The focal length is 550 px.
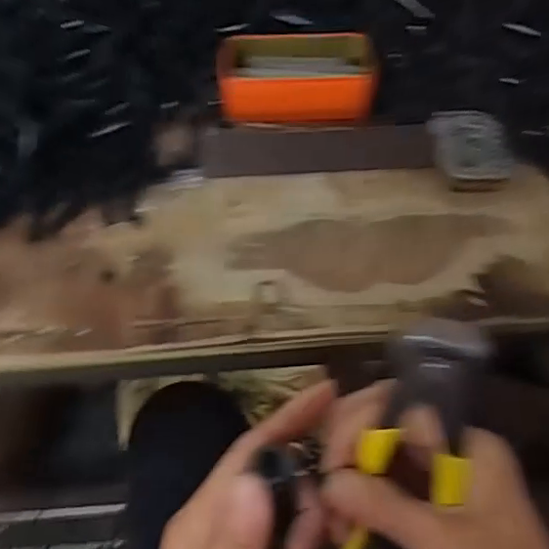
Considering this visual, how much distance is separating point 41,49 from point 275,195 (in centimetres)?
25.6

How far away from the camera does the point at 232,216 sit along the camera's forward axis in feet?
1.558

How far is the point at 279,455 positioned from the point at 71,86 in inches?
16.38

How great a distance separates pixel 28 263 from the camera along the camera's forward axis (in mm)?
455

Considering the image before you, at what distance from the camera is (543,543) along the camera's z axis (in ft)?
0.774

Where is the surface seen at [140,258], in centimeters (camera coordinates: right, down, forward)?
(-11.2, -1.3, 45.6)

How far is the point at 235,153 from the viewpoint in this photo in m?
0.516

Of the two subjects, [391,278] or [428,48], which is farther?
[428,48]

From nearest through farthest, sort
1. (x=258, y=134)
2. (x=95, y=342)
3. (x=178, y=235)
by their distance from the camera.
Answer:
(x=95, y=342)
(x=178, y=235)
(x=258, y=134)

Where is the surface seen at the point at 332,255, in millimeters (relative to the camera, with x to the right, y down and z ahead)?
(49, -16, 456)

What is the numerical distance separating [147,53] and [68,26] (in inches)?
2.96

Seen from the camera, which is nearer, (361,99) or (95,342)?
(95,342)

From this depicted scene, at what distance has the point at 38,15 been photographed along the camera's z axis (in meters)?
0.522

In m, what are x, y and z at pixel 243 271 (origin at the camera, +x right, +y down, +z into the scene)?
(-0.025, -0.003, 0.449)

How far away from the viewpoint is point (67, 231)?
1.543 ft

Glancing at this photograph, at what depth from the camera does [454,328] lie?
0.416 meters

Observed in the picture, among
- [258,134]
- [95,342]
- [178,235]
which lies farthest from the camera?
[258,134]

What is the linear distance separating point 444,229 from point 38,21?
0.423 meters

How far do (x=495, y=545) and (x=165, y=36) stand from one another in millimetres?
526

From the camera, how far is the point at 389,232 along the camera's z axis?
0.461 m

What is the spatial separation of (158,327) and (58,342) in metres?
0.078

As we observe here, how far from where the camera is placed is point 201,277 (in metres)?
0.443

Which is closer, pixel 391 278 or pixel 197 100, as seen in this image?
pixel 391 278
